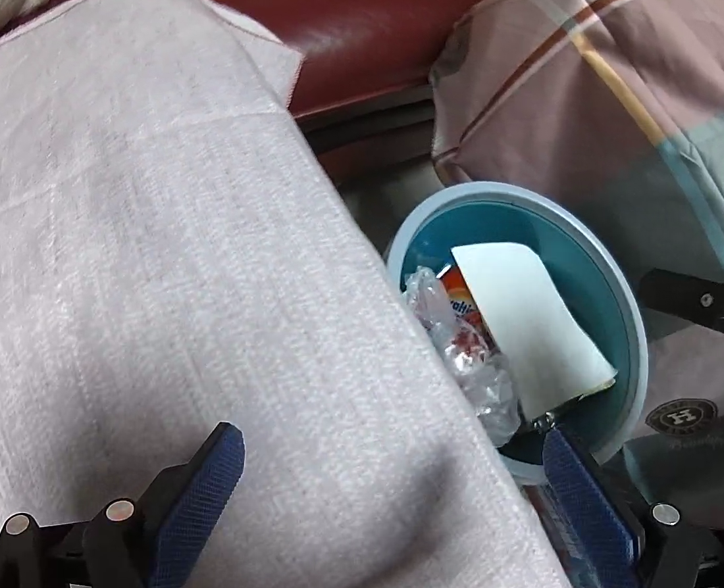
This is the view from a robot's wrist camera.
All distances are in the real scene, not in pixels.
The distance from the spot at pixel column 337, row 312 to the spot at pixel column 594, row 30 is 34 centimeters.
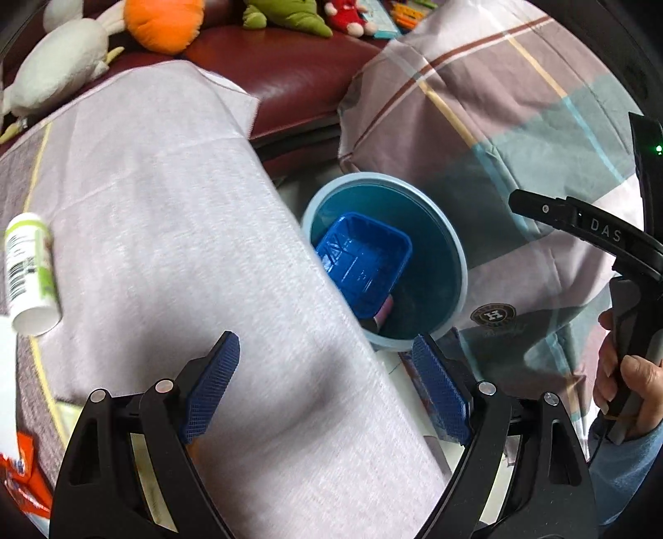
The distance from the spot at pixel column 152, row 283 to the spot at pixel column 216, row 63 is 53 centimeters.
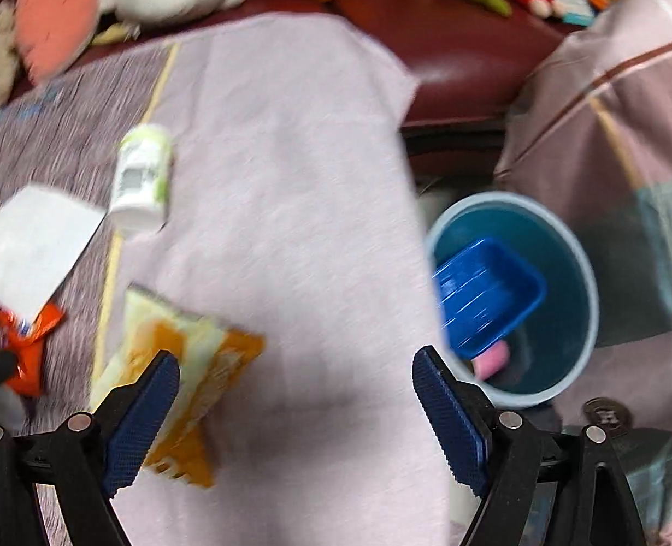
The distance from the spot at pixel column 323, row 254 to the spot at pixel column 222, row 65 is 29 centimeters.
